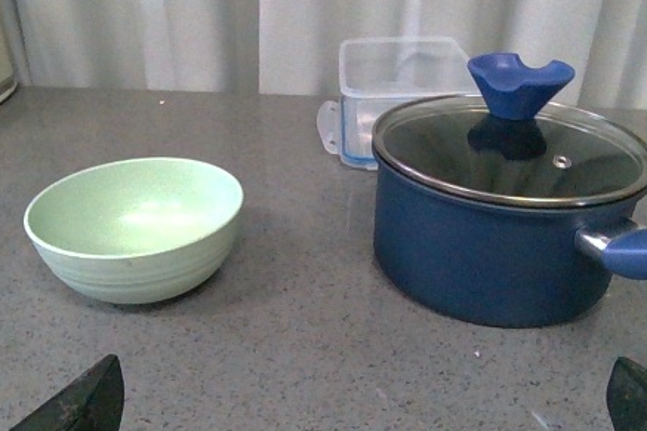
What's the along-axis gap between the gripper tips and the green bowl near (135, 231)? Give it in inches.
11.6
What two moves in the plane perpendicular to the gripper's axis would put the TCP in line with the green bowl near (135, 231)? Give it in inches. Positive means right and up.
[-5.2, -5.4]
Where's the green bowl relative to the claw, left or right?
left
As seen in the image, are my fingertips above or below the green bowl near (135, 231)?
below
